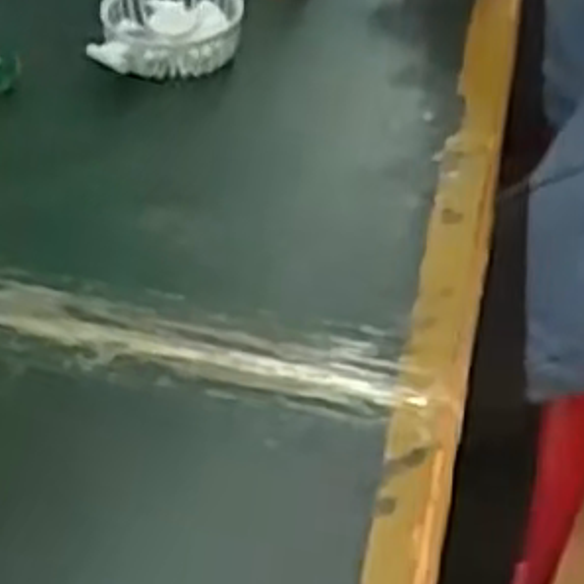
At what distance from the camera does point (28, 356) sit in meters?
0.571

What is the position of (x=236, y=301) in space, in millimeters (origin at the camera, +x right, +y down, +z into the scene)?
(-28, 5, 614)

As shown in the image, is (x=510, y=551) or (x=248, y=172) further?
(x=510, y=551)

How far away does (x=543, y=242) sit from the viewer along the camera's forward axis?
97.5 cm

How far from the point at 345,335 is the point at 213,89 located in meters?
0.230

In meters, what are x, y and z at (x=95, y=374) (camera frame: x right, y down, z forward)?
(-0.092, 0.039, 0.571)

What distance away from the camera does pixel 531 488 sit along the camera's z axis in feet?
4.258

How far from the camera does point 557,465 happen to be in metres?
1.281

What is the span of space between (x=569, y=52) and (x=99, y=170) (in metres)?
0.573

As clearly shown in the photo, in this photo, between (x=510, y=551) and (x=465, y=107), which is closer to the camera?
(x=465, y=107)

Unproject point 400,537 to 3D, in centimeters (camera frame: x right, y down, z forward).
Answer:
(4.4, 10.1, 51.5)

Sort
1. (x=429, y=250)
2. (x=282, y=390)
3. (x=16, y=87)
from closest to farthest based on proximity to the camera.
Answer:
(x=282, y=390) → (x=429, y=250) → (x=16, y=87)

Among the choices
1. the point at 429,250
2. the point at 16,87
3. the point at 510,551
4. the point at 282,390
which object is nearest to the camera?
the point at 282,390

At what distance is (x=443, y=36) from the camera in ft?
2.808

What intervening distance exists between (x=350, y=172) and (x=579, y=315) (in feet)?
1.071

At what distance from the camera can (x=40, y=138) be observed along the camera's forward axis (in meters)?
0.723

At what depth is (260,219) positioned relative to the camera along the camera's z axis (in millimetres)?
661

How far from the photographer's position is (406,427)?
0.557 metres

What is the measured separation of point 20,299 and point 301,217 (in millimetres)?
160

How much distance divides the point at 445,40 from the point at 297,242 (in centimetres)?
28.0

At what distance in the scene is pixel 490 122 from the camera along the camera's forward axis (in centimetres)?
73.8

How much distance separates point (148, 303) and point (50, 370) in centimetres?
6.9
